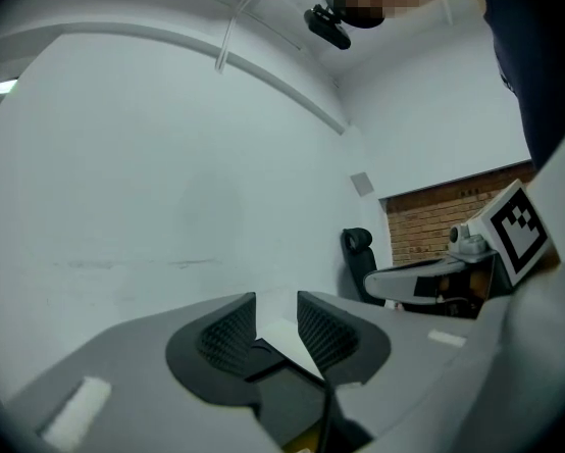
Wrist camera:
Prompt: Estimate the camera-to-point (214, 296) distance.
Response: 45.5 cm

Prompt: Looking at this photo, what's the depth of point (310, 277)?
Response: 77.3 cm

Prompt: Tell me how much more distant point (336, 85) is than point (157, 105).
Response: 110.9 cm

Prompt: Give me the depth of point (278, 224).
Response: 67.2 cm

